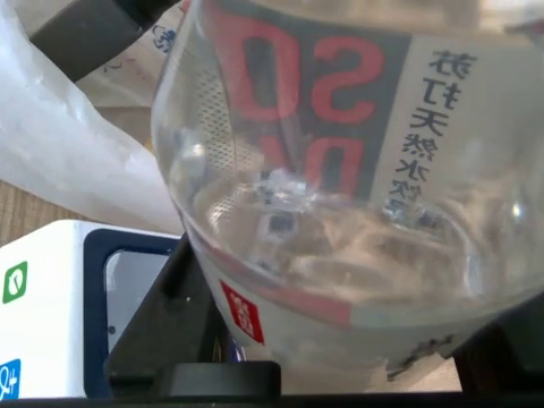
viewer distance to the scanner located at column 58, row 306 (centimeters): 16.0
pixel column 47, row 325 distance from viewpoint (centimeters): 15.8
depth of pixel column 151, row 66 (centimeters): 34.3
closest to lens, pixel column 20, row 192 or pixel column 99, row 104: pixel column 20, row 192
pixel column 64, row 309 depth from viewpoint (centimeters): 15.8
